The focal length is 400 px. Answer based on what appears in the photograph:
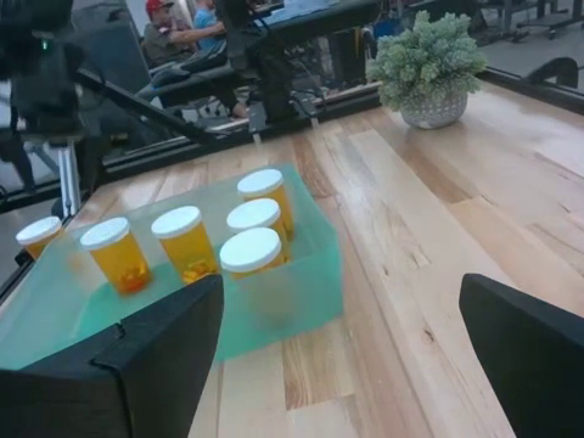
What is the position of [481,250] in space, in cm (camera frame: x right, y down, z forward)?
(15.5, 2.6, 31.7)

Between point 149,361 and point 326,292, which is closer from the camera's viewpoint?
point 149,361

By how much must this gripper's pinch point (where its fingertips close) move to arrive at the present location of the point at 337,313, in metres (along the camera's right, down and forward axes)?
(0.019, 0.050, 0.180)

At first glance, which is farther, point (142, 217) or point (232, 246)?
point (142, 217)

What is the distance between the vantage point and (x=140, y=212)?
15.44 inches

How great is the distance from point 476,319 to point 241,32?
638 mm

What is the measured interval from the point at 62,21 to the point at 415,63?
0.43 metres

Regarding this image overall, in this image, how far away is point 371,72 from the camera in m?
0.54

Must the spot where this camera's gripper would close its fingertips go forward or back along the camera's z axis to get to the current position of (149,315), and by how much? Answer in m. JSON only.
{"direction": "back", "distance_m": 0.030}

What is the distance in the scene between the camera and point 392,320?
0.916ft

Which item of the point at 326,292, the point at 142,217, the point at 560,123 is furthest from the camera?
the point at 560,123

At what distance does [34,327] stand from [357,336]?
0.25m

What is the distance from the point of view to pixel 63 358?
0.06 metres

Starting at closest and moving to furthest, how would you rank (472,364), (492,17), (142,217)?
(472,364) → (142,217) → (492,17)

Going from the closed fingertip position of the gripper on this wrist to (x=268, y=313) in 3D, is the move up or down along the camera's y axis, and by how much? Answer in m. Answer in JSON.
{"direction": "down", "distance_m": 0.045}

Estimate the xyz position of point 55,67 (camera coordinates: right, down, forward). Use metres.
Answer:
(-0.267, -0.171, 0.453)

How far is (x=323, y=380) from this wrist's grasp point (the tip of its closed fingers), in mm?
168

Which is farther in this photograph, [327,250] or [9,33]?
[9,33]

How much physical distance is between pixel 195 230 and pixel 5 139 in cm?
28.0

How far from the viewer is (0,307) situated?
17.75 inches

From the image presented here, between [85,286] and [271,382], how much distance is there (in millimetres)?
245

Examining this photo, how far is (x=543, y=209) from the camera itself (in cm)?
34.0

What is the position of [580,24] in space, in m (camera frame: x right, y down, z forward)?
(2.984, -2.004, 3.939)

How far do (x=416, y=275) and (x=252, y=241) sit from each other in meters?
0.13

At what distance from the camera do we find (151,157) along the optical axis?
0.74 metres

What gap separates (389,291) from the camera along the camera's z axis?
1.000ft

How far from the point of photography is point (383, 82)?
525 millimetres
